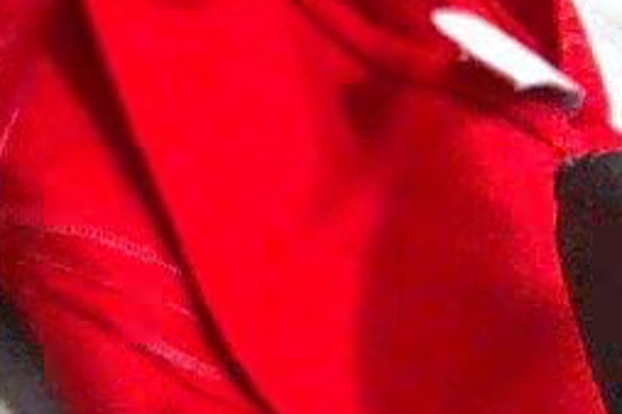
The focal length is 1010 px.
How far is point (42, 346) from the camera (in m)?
0.164
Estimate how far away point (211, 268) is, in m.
0.172
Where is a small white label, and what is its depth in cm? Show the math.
Pixel: (500, 52)
Opposite edges: (439, 10), (578, 106)
Span in pixels = √((578 - 439)² + (106 - 10)²) = 169 px
Physical span ≈ 3.4 cm
Distance = focal length · physical span / span in pixels = 1010 · 3.4 / 169 = 20.3 cm
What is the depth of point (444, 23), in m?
0.201
